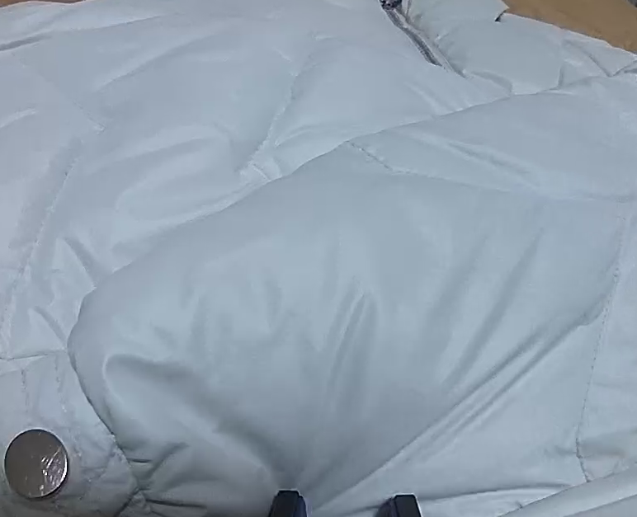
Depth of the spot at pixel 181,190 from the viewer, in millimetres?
149 mm
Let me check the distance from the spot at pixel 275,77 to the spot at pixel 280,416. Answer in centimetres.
14.3 cm
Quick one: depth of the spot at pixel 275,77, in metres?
0.199 m
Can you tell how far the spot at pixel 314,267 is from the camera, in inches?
4.7 in
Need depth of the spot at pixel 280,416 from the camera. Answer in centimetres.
10.9 cm
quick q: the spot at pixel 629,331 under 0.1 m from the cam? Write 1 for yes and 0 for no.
0
